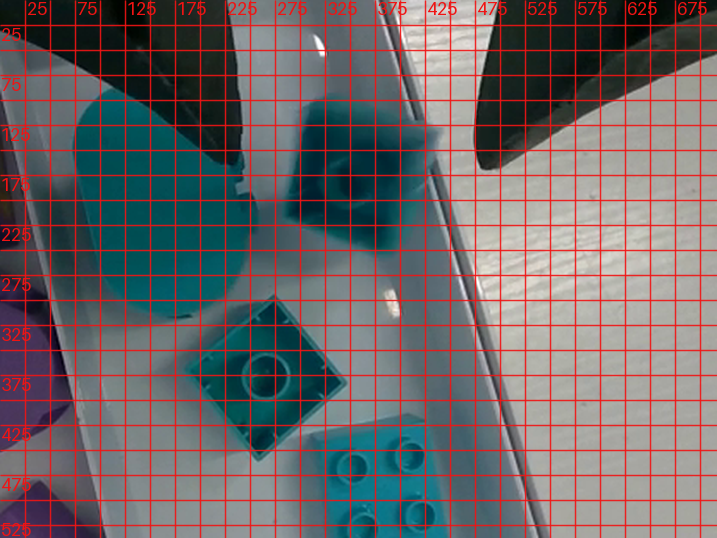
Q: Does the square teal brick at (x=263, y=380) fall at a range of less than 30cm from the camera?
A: yes
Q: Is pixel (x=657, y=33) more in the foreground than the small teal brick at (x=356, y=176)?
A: yes
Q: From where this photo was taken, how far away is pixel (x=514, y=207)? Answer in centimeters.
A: 23.0
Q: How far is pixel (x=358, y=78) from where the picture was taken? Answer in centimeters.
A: 20.6
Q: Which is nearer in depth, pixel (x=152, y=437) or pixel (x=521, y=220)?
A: pixel (x=152, y=437)
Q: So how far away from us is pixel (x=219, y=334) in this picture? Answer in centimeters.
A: 20.4
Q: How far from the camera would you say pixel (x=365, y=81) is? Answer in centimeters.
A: 20.2
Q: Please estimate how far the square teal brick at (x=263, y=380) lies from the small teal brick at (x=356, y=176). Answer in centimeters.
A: 6.7
